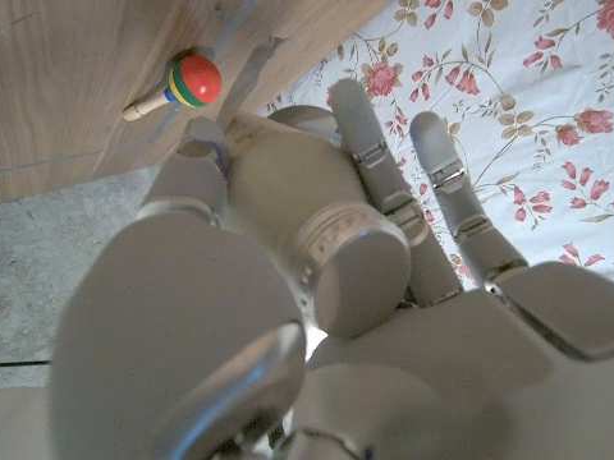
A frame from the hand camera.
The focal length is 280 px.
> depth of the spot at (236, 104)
Depth: 64.7 cm.
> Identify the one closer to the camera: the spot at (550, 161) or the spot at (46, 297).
The nearer one is the spot at (550, 161).
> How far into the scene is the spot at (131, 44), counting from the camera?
That's 35.3 cm.
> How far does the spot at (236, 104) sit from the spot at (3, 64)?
37.3 cm
